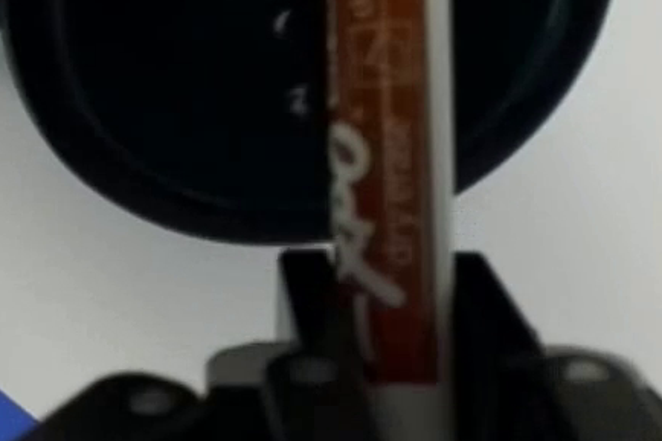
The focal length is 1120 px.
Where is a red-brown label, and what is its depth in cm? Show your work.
Location: (389, 109)
Edges: (330, 156), (430, 153)
Size in pixels = √((430 − 330)² + (156 − 153)²) = 100 px
Physical size ≈ 1.4 cm
Distance from the camera = focal length × physical size ÷ size in pixels = 1120 × 1.4 ÷ 100 = 15.7 cm
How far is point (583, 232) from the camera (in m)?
0.347
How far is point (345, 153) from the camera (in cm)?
15.5
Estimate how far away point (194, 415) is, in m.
0.117
